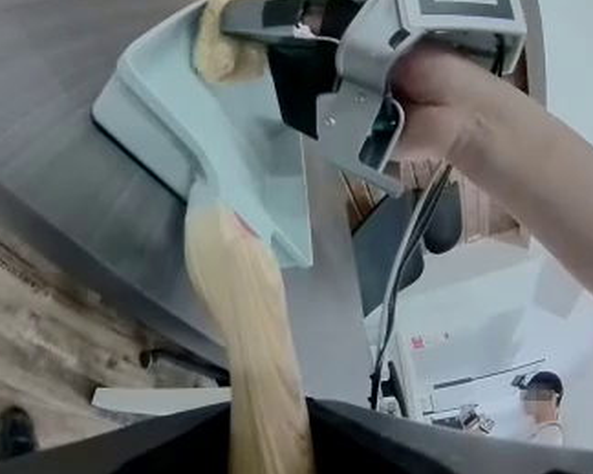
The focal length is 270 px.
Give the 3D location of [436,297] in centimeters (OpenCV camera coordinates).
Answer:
(66.0, 27.0, 121.4)

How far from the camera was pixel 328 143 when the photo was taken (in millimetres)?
159

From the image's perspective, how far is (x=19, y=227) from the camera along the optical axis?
0.229 ft

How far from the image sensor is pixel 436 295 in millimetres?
1203

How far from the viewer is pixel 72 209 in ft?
0.26

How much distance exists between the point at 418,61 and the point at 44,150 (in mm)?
177

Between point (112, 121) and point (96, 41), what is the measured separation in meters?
0.07

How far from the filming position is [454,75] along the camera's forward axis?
0.13 meters

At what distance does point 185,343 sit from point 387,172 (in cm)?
14.5

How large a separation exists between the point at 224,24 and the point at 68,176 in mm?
152

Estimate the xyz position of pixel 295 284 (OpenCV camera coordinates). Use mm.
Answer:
(0, 44, 253)

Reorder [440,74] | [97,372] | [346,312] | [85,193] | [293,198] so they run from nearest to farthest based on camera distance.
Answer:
[85,193], [440,74], [293,198], [346,312], [97,372]

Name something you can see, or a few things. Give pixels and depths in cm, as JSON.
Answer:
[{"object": "sponge", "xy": [218, 59], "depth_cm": 18.1}]

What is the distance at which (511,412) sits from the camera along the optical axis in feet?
7.33

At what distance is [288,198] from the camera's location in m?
0.22

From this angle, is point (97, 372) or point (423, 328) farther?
point (423, 328)

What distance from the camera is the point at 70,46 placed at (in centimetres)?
9.7

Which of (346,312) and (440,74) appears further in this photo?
(346,312)
